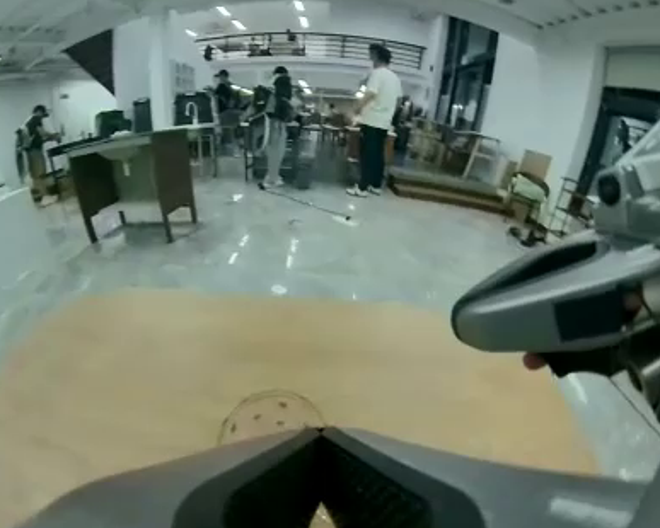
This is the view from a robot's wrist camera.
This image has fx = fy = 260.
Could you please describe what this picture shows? A wide-angle view from a gripper over a light wooden tabletop shows a large, bright room with a shiny floor, several people standing in the background, and another gripper-like device on the right.
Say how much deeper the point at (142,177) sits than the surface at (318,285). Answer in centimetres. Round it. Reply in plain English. The difference in camera distance, the point at (142,177) minus the surface at (318,285), is 21 centimeters.
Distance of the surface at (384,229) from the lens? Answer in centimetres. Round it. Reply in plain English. Looking through the camera, the surface at (384,229) is about 213 centimeters away.
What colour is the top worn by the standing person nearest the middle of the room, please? The top is white.
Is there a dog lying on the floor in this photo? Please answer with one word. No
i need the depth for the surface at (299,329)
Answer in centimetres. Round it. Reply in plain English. The z-distance from the camera to the surface at (299,329) is 40 centimeters.
